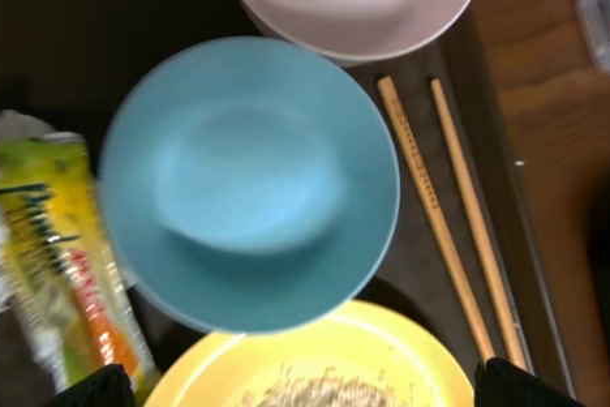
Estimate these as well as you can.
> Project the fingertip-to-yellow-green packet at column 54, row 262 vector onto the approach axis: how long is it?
Roughly 82 millimetres.
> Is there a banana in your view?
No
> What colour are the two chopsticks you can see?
Light brown
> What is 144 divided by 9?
16
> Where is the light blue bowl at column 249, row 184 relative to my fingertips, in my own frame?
The move is 23 millimetres left, 4 millimetres up and 125 millimetres forward.
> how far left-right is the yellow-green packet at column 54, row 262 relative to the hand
Maybe 101 millimetres left.
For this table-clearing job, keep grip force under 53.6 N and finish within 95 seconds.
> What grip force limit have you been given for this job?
53.6 N
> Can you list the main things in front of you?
Three bowls or dishes, two sticks, a colourful packet
